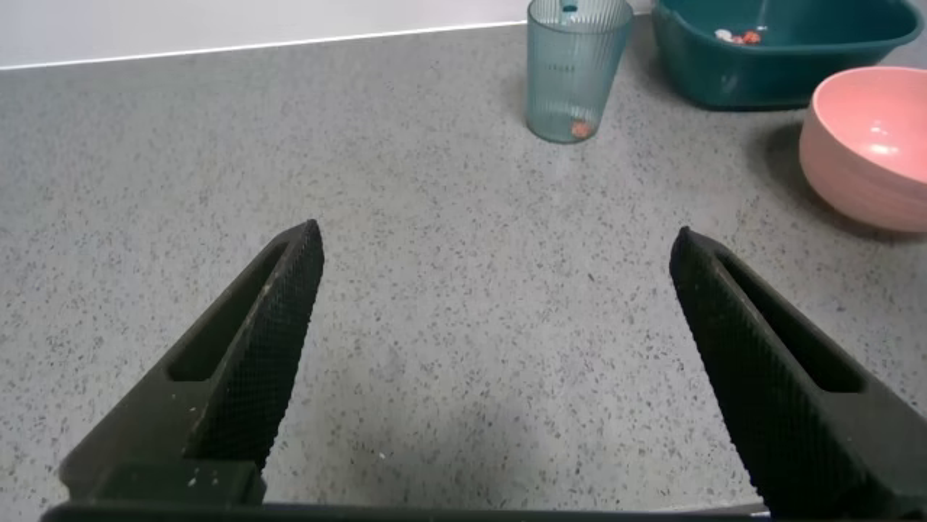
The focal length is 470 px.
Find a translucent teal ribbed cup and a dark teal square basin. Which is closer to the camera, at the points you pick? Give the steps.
Translucent teal ribbed cup: pixel (568, 81), depth ≈ 38.6 cm
Dark teal square basin: pixel (858, 26), depth ≈ 44.9 cm
Comparison: 38.6 < 44.9
Answer: translucent teal ribbed cup
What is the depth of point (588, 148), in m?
0.436
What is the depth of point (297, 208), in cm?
40.2
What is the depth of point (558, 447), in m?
0.270
